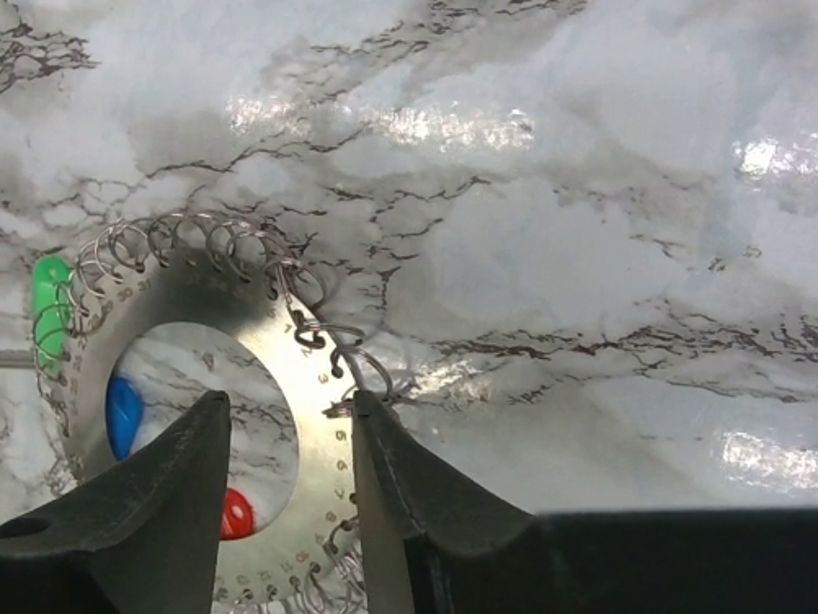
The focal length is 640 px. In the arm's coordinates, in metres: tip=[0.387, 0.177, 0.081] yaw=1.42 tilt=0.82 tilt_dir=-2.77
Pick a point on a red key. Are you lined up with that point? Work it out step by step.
Red key: at (239, 525)
Where the gripper would land if it went straight down: (390, 347)
Offset right in the image ≈ -0.061 m
Offset up in the image ≈ -0.076 m
Image right, in the arm's axes = (cos(yaw), sin(yaw)) = (cos(1.42), sin(1.42)) = (0.150, 0.989)
Image up, in the arm's axes = (-sin(yaw), cos(yaw)) = (-0.989, 0.150)
Move = offset right × image right + offset up × image up = -0.061 × (0.150, 0.989) + (-0.076) × (-0.989, 0.150) = (0.066, -0.072) m
New position = tip + move = (0.387, 0.177) + (0.066, -0.072) = (0.453, 0.105) m
Length of the move = √(0.066² + (-0.072)²) = 0.098 m
Lined up (within 0.02 m)? 0.098 ≥ 0.02, so no
